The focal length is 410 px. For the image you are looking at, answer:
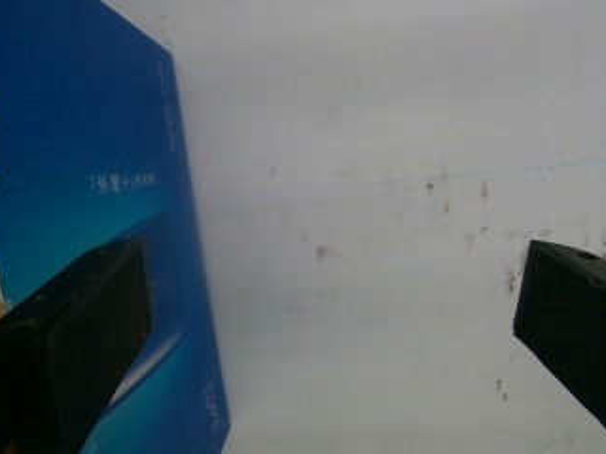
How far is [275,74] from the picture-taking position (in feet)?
0.79

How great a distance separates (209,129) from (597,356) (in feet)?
0.73

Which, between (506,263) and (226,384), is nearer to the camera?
(506,263)

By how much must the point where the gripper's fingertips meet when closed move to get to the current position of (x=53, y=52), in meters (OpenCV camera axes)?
(-0.085, -0.063, 0.014)

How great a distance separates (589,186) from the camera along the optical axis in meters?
0.24

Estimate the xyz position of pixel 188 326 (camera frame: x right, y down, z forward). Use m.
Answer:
(-0.063, 0.055, 0.224)

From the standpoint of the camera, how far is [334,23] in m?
0.23

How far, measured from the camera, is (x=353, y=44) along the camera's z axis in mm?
236

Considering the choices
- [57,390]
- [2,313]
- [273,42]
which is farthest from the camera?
[273,42]

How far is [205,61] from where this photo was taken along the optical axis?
24.1 cm

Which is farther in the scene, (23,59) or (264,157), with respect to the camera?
(264,157)

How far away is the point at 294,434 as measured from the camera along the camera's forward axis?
28.4 centimetres

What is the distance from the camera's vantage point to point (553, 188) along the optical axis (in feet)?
0.81

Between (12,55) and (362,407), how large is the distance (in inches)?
10.49

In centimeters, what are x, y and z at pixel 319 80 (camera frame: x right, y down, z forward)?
(0.9, -8.6, 24.0)

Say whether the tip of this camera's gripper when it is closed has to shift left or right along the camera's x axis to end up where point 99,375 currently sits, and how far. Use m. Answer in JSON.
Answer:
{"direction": "left", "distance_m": 0.043}

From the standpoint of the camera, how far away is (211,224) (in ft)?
0.85

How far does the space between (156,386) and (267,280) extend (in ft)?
0.34

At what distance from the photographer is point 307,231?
0.842 feet

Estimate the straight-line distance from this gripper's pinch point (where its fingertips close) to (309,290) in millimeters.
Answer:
154

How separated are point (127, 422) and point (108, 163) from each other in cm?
9.9

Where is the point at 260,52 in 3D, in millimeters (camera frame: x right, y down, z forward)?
(-25, -102, 239)

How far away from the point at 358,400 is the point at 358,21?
0.24m

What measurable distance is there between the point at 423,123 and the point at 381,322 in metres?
0.12

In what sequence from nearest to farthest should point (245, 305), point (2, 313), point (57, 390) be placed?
point (57, 390), point (2, 313), point (245, 305)

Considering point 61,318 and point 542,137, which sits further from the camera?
point 542,137

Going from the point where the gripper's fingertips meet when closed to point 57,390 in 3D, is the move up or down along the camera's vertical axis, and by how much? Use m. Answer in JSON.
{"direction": "down", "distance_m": 0.017}
